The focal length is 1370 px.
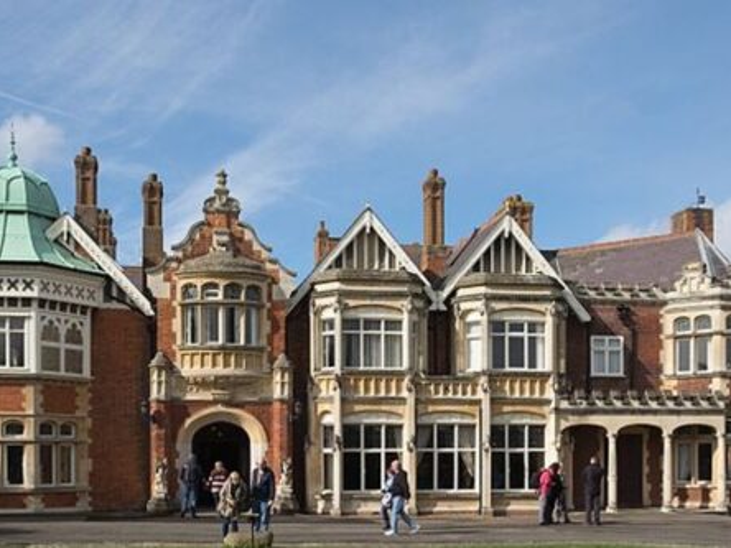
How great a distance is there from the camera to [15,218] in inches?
1466

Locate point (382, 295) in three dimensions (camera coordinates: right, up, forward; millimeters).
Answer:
(484, -600, 38304)

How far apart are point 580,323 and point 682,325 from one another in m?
3.14

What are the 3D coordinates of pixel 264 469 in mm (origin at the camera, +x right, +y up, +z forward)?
(-2127, -4117, 28660)

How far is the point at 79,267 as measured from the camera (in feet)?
122

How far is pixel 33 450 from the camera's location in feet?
117

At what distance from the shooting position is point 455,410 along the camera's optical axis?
38.8m

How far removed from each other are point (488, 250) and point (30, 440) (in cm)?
1399

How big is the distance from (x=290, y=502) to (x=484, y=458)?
18.8ft

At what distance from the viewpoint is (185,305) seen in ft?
122

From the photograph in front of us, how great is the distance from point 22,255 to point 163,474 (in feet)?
22.7

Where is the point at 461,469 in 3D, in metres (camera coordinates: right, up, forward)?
(2.74, -5.57, 38.89)

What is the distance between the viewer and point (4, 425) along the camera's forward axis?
35377 millimetres

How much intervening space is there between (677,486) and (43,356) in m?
18.9

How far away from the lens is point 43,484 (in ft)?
118

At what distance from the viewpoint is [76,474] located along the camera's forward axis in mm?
36760

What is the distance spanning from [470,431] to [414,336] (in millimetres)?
3203

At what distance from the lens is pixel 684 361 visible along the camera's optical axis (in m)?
41.8
